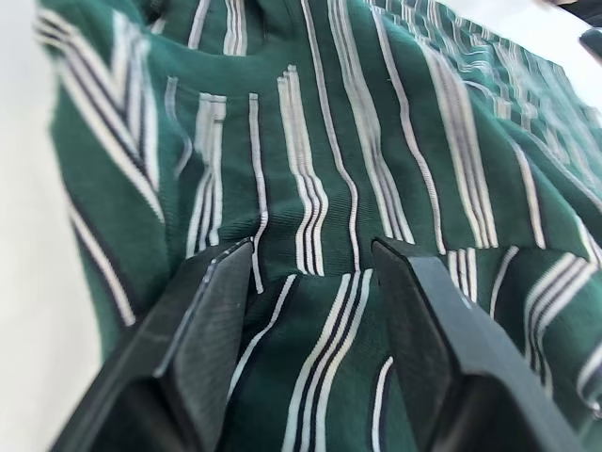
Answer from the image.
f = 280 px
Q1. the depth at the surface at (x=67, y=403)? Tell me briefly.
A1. I'd estimate 84 mm.

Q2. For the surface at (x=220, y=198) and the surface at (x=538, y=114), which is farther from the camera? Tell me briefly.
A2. The surface at (x=538, y=114), I'd say.

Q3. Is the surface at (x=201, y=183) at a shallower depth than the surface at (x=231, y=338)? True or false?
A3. false

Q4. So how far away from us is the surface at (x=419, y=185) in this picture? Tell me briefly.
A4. About 131 mm.

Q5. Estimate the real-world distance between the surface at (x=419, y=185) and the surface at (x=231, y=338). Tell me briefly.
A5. approx 104 mm

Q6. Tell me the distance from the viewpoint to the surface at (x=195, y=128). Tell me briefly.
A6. The depth is 117 mm.

